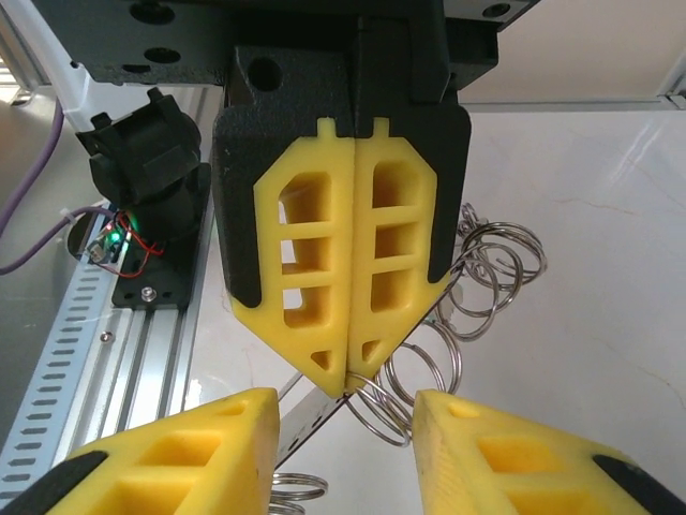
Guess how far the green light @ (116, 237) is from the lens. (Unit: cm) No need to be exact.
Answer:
~42 cm.
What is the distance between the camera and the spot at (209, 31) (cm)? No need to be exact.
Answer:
~7 cm.
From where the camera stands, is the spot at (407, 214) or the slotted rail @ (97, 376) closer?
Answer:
The spot at (407, 214).
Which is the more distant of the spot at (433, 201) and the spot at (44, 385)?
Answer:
The spot at (44, 385).
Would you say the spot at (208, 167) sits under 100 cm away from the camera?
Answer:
Yes.
